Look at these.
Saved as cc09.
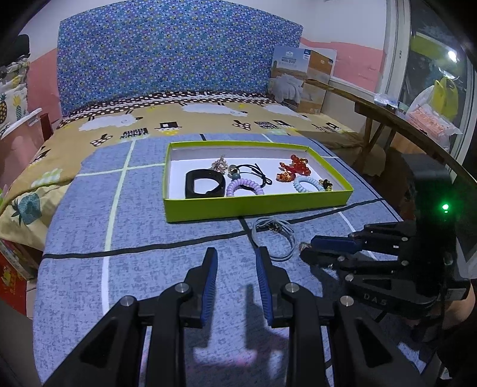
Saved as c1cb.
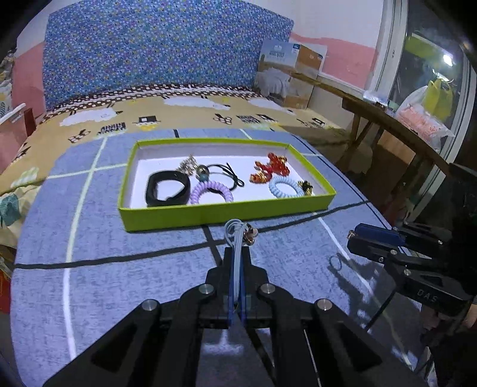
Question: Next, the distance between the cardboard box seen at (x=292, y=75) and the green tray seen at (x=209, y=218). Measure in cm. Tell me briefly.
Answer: Straight line: 64.4 centimeters.

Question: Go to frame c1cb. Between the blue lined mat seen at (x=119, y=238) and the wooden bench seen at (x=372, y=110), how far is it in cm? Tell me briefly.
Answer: Close to 60.4 centimeters.

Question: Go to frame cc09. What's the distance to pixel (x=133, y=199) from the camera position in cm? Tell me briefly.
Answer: I'd say 21.7 centimeters.

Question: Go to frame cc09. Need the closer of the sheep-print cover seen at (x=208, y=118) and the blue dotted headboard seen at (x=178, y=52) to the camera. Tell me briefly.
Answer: That would be the sheep-print cover.

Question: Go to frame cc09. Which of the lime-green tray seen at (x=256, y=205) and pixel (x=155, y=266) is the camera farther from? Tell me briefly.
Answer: The lime-green tray seen at (x=256, y=205).

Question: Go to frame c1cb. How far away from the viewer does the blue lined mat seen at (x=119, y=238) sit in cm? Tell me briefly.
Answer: 16.0 centimeters.

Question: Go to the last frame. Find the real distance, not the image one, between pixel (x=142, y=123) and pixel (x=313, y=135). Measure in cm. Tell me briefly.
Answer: Roughly 70.2 centimeters.

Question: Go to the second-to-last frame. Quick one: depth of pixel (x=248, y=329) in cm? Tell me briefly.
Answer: Somewhere near 11.8 centimeters.

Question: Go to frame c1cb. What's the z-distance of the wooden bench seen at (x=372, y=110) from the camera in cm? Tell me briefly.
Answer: About 34.7 centimeters from the camera.

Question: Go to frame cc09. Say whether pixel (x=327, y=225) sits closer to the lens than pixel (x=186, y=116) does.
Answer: Yes.

